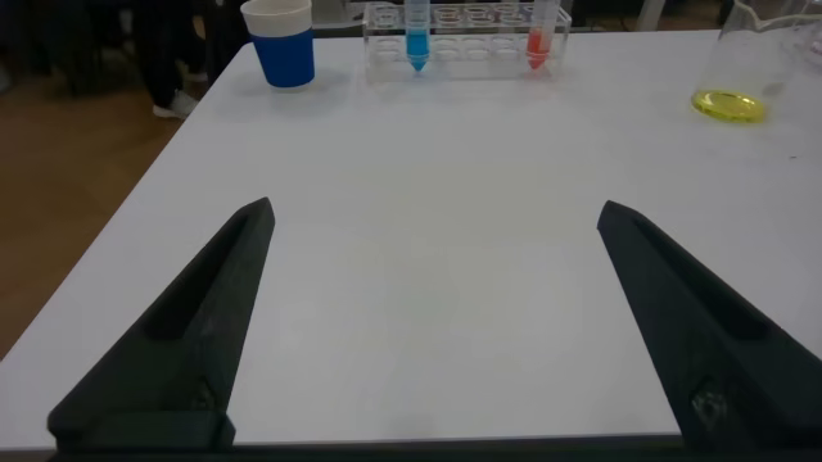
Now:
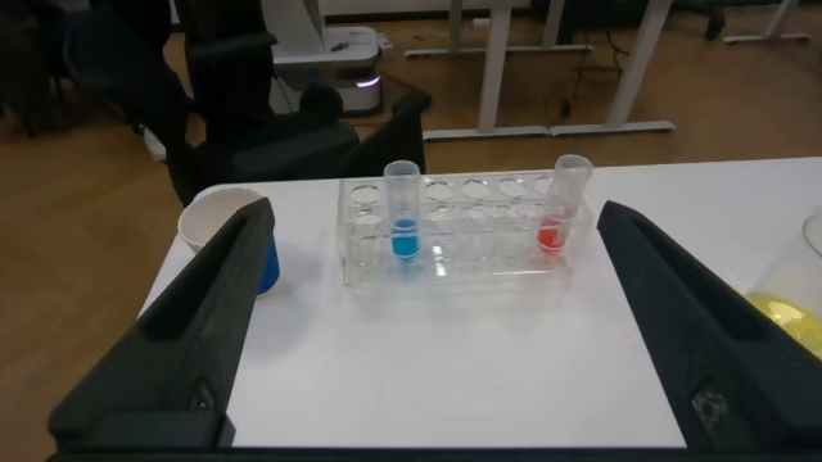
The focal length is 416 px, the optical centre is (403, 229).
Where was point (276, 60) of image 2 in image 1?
hidden
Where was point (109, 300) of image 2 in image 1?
hidden
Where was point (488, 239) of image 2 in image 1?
[487, 45]
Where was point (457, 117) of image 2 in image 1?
hidden
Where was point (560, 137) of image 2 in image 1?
hidden
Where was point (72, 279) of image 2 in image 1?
[114, 208]
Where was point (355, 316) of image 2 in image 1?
[377, 94]
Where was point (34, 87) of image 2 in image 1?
[79, 48]
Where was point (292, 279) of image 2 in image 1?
[324, 83]
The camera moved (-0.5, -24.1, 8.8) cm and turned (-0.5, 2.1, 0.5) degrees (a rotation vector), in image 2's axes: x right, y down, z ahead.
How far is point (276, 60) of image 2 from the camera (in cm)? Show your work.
Match in image 1: hidden, so can't triangulate
Depth by eye ≈ 184.0 cm
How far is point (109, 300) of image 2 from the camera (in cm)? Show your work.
Match in image 1: hidden, so can't triangulate
Depth by eye ≈ 128.4 cm
